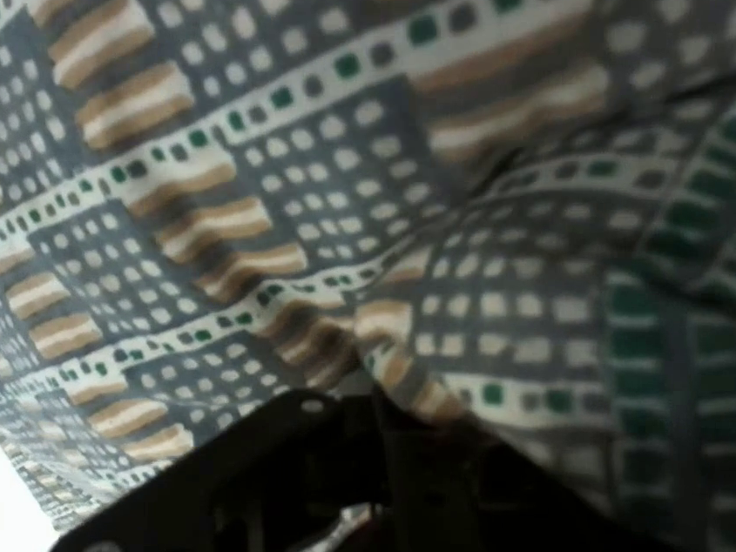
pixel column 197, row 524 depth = 9 cm.
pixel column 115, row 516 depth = 9 cm.
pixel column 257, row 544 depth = 10 cm.
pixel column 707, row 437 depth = 8 cm.
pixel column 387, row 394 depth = 12 cm.
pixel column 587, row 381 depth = 9 cm.
